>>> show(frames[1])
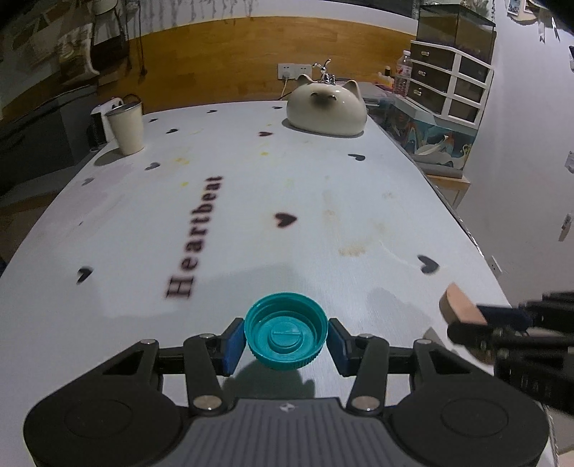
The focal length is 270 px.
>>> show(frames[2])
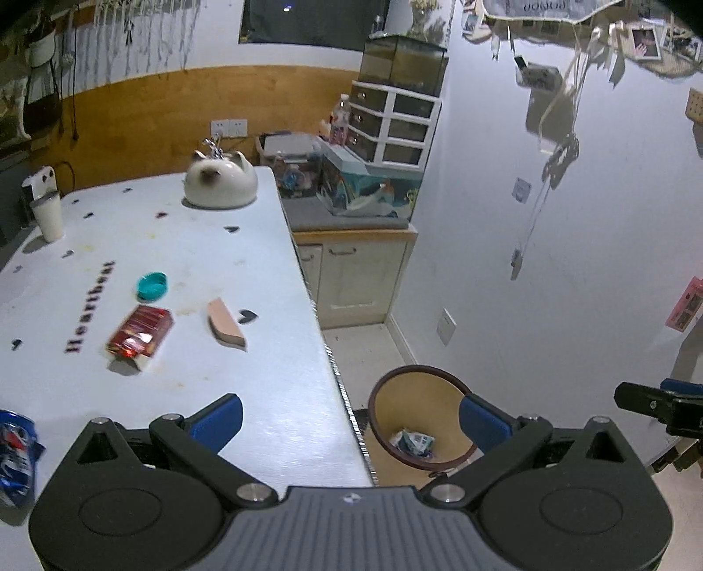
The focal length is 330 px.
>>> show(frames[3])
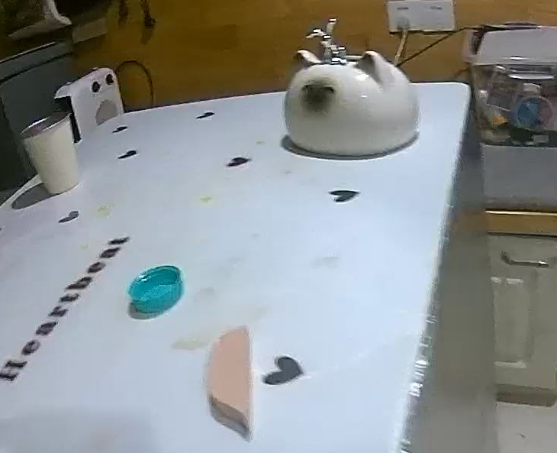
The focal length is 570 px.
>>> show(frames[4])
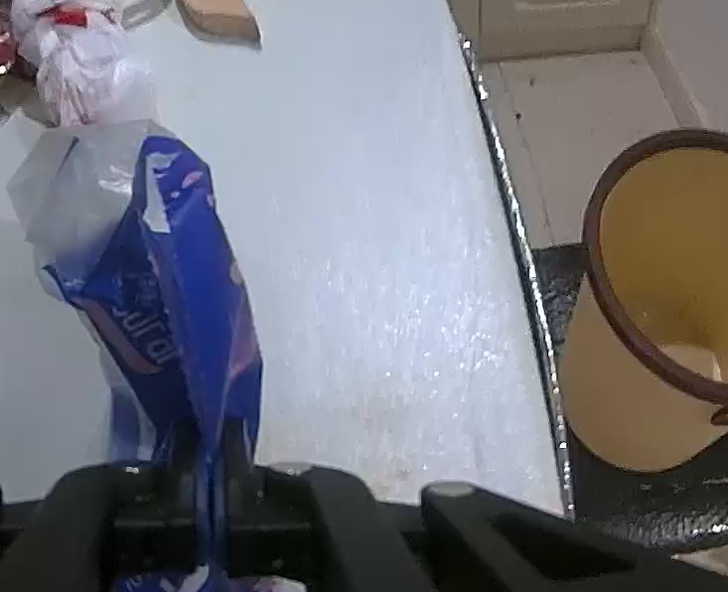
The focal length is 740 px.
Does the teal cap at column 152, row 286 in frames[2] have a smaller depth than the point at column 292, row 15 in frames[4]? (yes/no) No.
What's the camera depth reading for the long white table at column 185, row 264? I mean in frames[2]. ~486 mm.
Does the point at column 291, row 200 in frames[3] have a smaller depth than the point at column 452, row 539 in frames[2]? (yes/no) No.
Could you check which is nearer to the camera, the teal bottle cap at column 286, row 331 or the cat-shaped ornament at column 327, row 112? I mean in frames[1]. The teal bottle cap.
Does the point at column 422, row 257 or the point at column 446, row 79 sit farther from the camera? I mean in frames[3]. The point at column 446, row 79.
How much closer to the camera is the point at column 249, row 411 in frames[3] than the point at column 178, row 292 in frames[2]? 94 mm.
